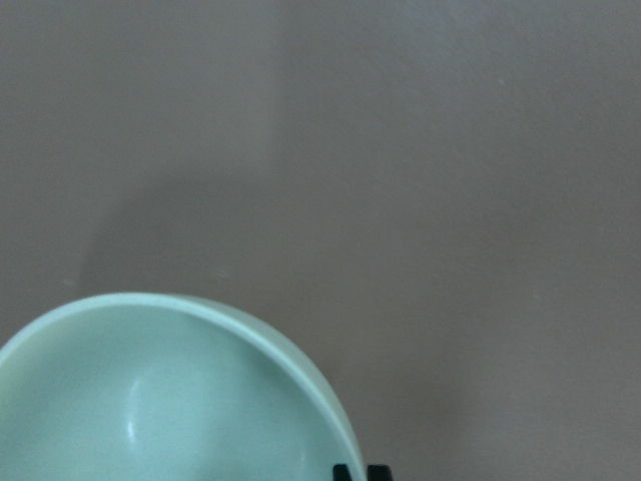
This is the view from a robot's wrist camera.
- point (600, 30) camera range: 16.9 cm.
- camera range to point (28, 239): 19.1 cm.
- point (30, 152) depth from viewpoint: 18.8 cm.
